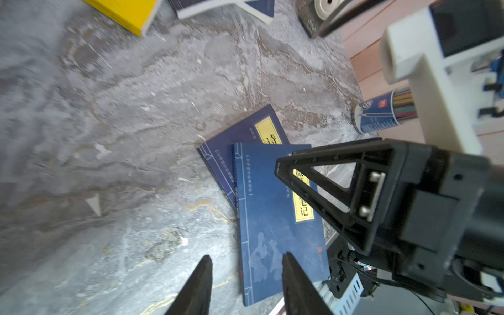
> Looking through the gripper camera, what's the vertical distance between the gripper's aim line and the yellow label at (264, 127)? Reply in plain English.
13 mm up relative to the gripper axis.
> How should I move, left or right, to get my gripper in line with the yellow label at (264, 127)? Reply in plain English.
From what I can see, right.
> So is the navy book at (281, 224) left of the fingers, or right of them? Reply in plain English.
Going by the photo, right.
> Along the direction of approach, how far does the navy book at (281, 224) lie ahead of the tips? Reply in plain English.
That'd be 114 mm.
> How far forward, along the gripper's axis, is the yellow label at (264, 127) from the tips of the jaws? Reply in plain English.
Something like 186 mm.
